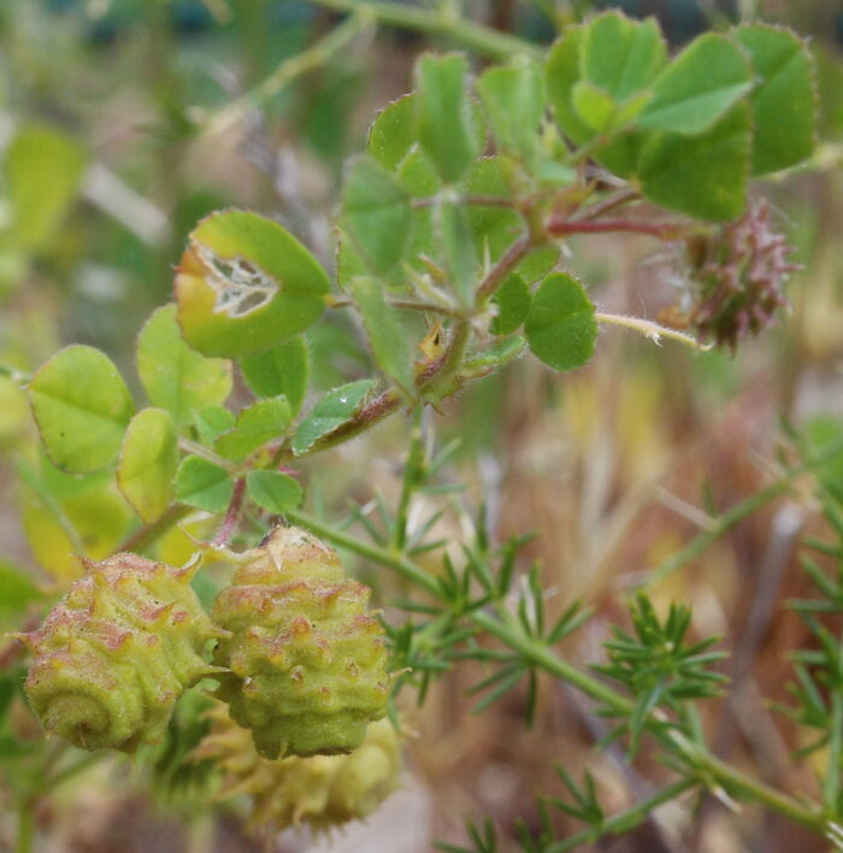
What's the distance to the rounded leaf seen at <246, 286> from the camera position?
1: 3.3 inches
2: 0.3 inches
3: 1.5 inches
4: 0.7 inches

1

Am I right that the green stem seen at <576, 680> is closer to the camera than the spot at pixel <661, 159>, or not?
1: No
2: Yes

1

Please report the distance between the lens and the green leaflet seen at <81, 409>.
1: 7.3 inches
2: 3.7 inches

2

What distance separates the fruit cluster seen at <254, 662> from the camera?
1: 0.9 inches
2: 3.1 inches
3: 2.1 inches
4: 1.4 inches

2

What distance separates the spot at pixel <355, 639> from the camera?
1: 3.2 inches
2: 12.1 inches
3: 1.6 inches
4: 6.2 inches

1

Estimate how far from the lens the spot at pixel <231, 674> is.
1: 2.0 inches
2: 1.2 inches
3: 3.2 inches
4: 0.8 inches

3

